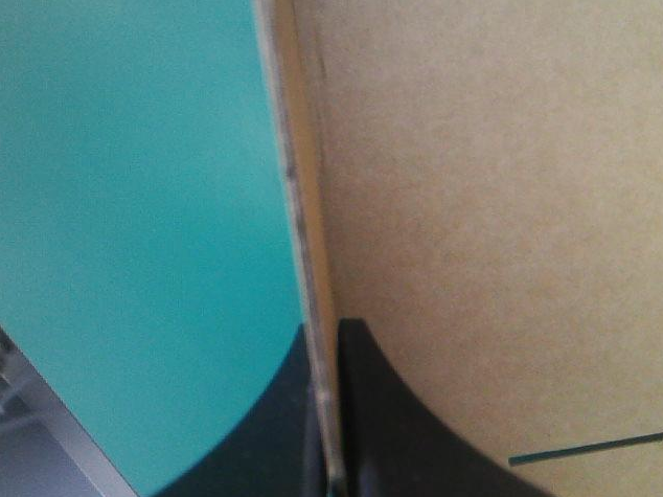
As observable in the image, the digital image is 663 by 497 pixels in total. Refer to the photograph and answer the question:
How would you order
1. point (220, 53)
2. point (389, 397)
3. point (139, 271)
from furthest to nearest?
point (139, 271), point (220, 53), point (389, 397)

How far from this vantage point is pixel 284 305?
322mm

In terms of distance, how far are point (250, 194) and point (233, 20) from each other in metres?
0.097

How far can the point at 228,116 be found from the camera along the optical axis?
0.977 feet

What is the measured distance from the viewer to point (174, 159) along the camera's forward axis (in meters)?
0.330

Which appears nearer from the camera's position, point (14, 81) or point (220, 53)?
point (220, 53)

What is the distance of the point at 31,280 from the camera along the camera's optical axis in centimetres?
46.6

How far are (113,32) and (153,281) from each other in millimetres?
170

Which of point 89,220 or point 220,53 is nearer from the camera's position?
point 220,53

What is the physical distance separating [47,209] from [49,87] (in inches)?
3.99

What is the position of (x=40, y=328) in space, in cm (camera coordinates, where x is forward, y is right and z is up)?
(48.0, -26.6, -7.2)

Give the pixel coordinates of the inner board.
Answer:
(489,207)

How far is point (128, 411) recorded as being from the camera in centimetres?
44.6

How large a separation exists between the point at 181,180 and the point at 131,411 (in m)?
0.224

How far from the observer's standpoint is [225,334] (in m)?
0.357

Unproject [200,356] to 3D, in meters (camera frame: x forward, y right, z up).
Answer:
(0.378, -0.095, -0.078)

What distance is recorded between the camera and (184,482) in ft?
0.209

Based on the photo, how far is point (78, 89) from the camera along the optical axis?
35.3 cm
